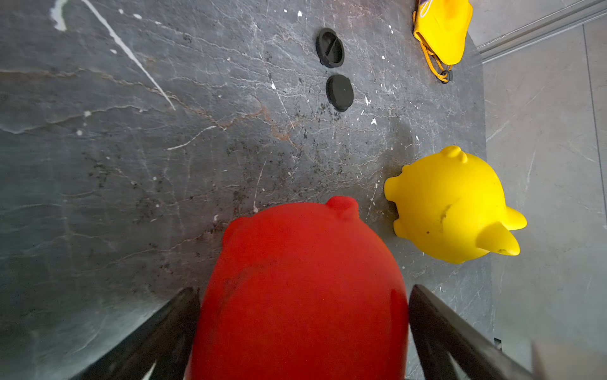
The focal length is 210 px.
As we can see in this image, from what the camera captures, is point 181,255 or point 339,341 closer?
point 339,341

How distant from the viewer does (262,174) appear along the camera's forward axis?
16.3 centimetres

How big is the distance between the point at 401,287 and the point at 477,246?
167 mm

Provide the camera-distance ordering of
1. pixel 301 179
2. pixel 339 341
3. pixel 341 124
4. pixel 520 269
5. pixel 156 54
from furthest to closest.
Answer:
pixel 520 269, pixel 341 124, pixel 301 179, pixel 156 54, pixel 339 341

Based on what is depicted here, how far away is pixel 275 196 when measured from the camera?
0.555ft

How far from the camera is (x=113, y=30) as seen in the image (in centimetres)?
11.4

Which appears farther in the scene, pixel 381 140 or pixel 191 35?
pixel 381 140

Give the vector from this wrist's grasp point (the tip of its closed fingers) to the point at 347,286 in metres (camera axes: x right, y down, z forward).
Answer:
(0.017, -0.014, -0.015)

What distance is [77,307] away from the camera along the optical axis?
101 millimetres

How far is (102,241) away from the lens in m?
0.107

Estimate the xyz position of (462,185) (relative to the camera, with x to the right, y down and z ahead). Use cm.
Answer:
(15.1, 0.3, 20.1)

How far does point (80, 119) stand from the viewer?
0.344 ft

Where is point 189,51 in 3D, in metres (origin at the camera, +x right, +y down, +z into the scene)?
(-0.073, -0.079, 0.136)

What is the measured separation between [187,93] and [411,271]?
1.046ft

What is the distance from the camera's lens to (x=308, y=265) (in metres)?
0.082

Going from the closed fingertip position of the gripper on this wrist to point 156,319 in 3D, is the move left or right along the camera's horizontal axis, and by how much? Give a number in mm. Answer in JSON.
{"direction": "left", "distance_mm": 52}

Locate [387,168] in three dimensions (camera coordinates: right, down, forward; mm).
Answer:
(107, -16, 268)

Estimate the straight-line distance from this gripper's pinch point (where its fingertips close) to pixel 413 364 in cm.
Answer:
29.5

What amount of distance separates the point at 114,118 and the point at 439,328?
0.172 m

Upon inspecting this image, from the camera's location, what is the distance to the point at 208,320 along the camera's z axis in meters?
0.081

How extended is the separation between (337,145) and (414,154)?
6.54 inches

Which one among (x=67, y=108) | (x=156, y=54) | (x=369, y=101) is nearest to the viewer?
(x=67, y=108)

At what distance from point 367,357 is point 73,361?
0.438 feet

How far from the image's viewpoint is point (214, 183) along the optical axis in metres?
0.141

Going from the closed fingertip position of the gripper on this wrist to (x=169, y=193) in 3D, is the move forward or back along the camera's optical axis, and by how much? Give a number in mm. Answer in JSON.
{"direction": "forward", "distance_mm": 30}

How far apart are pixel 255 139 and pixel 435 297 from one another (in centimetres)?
13.9

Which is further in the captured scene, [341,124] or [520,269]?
[520,269]
